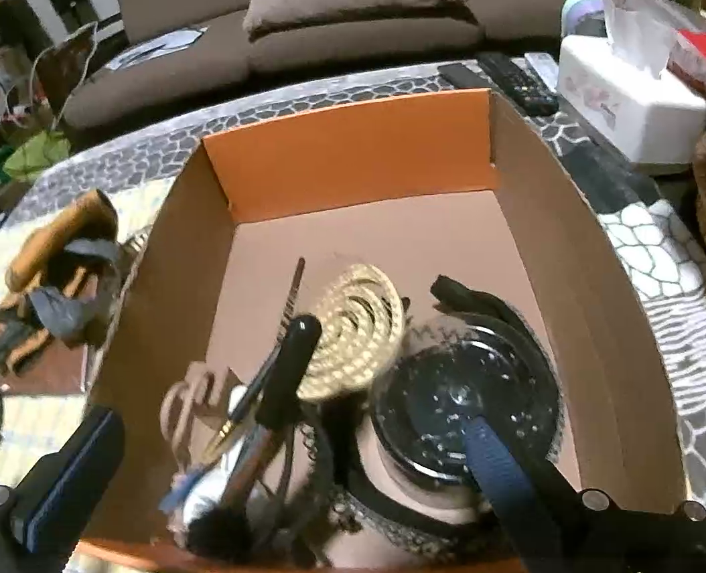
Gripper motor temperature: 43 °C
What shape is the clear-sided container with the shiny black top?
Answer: Round, like a short cylinder
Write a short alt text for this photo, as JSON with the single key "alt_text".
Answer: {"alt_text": "A robot gripper reaching into an open cardboard box that holds a golden spiral-patterned item, a round black-topped container and assorted small objects."}
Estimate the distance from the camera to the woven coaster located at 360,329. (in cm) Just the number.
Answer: 22
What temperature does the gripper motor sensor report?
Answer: 43 °C
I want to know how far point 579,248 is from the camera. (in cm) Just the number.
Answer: 20
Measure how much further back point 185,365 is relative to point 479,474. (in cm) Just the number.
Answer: 14
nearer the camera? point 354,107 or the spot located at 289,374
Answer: spot located at 289,374
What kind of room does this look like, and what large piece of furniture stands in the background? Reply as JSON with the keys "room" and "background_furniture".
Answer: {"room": "living room", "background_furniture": "sofa"}
